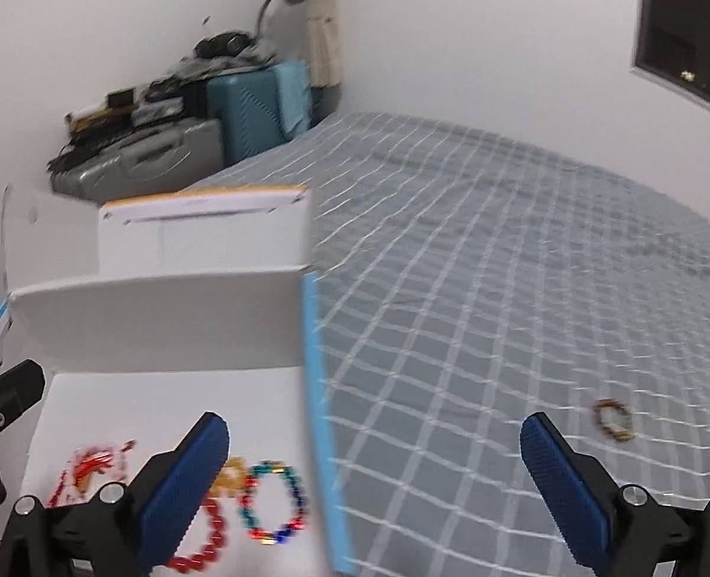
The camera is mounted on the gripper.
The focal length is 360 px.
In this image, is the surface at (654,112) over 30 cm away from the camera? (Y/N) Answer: Y
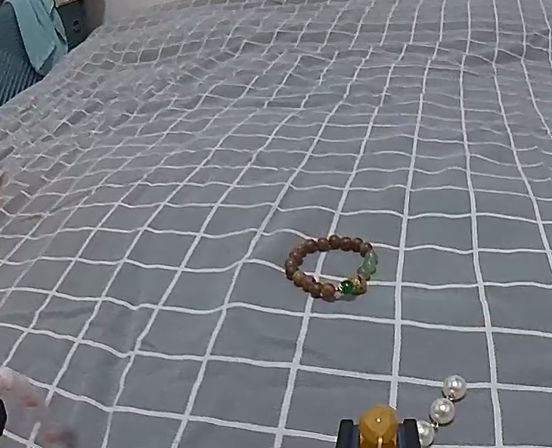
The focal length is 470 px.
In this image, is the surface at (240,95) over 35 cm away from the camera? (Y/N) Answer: Y
